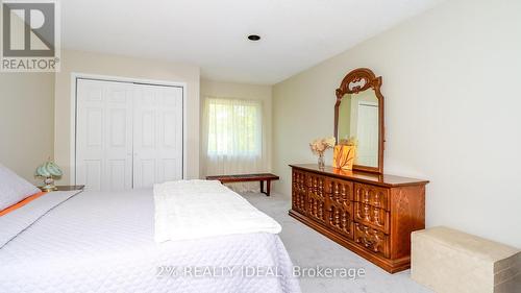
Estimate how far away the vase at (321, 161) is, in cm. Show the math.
Opposite edges: (321, 152), (321, 169)
True span ≈ 23.8 cm
Span in pixels = 169 − 152 = 17 px
Focal length ≈ 240 px
Depth = focal length × true span ÷ span in pixels = 240 × 23.8 ÷ 17 = 336.0 cm
